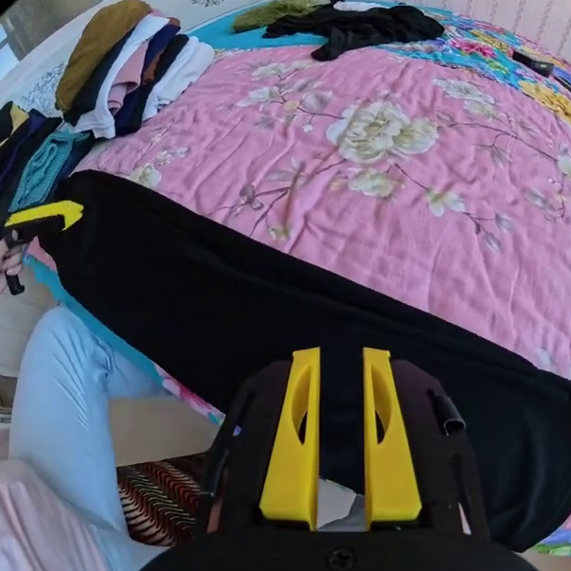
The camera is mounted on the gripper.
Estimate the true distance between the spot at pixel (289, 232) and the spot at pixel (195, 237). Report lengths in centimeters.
13 cm

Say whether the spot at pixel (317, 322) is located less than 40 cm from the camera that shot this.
yes

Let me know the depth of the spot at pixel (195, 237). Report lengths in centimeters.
37 cm

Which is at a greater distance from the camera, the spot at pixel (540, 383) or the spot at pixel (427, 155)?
the spot at pixel (427, 155)

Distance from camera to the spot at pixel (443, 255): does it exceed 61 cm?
no

